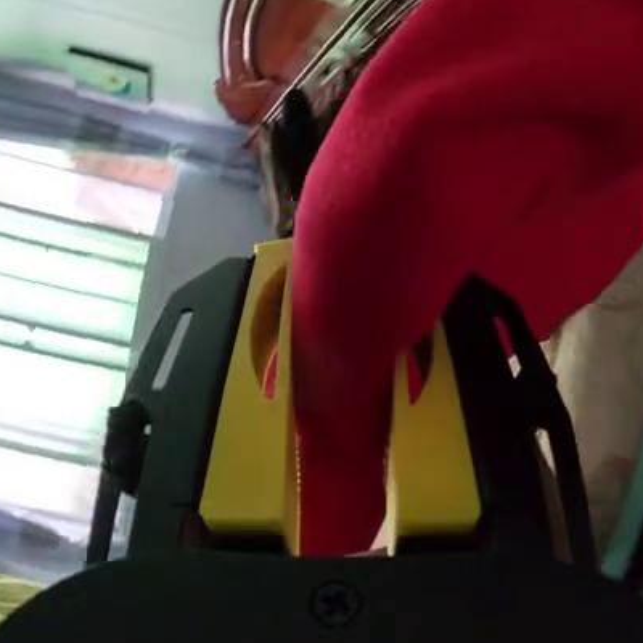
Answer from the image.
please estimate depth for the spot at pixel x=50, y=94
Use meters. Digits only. 1.990
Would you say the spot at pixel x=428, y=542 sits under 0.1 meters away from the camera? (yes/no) yes
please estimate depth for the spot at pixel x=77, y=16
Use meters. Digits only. 1.311
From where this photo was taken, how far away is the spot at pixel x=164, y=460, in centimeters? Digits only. 7.1
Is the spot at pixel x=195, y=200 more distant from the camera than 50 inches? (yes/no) yes
